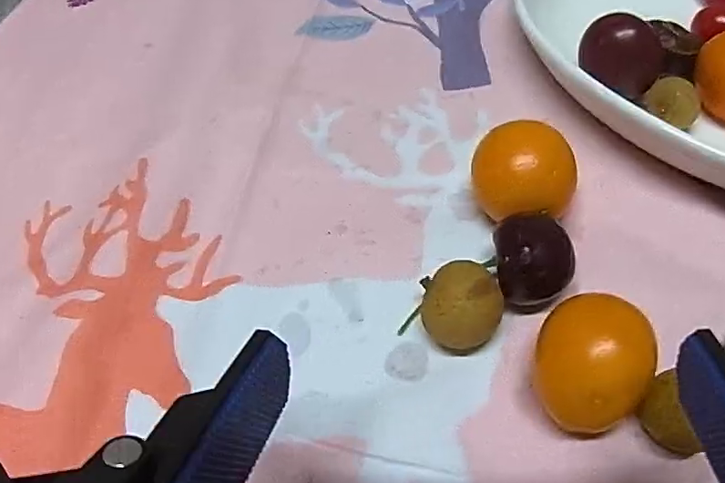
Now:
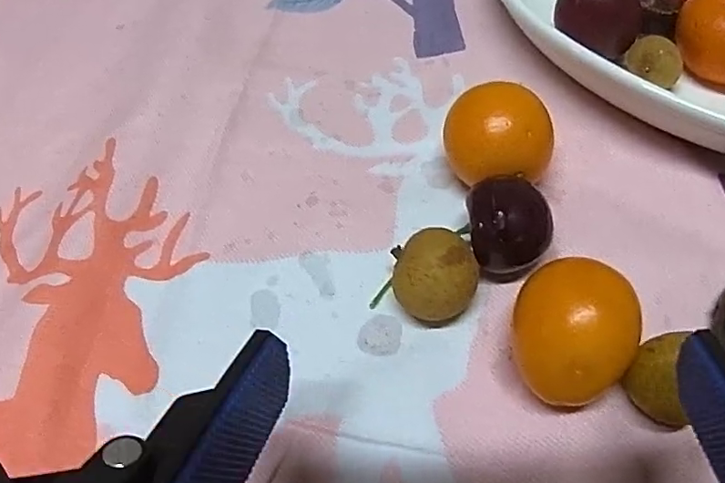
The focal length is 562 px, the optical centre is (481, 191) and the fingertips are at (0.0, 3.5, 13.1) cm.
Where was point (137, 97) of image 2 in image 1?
[166, 118]
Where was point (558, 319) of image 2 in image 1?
[579, 351]
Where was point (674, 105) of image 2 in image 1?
[691, 146]
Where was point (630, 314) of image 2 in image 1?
[647, 347]
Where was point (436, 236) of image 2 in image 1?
[464, 269]
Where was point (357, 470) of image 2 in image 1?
out of view
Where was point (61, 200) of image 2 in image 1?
[92, 217]
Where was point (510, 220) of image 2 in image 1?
[535, 256]
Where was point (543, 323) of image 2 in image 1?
[564, 354]
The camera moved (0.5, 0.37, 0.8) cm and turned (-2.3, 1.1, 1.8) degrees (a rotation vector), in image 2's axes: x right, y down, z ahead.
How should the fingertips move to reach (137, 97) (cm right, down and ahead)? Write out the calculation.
In image 1: (166, 118)
Lens distortion: too large to triangulate
Depth ≈ 21.3 cm
Right of the camera ≈ -15.2 cm
Down from the camera ≈ -4.2 cm
From the fingertips = (right, down, depth) - fingertips = (-15.2, -4.2, 21.3) - (0.0, 3.5, 13.1) = (-15.2, -7.7, 8.2) cm
Would closing now pinch that exact spot? no
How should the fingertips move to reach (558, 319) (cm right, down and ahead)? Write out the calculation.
In image 1: (579, 351)
Lens distortion: too large to triangulate
Depth ≈ 13.2 cm
Right of the camera = (x - centre x) × depth / focal length = (558 - 481) × 13.2 / 562 = 1.8 cm
Down from the camera = (y - centre y) × depth / focal length = (319 - 191) × 13.2 / 562 = 3.0 cm
From the fingertips = (right, down, depth) - fingertips = (1.8, 3.0, 13.2) - (0.0, 3.5, 13.1) = (1.8, -0.5, 0.1) cm
Would closing now pinch that exact spot? yes
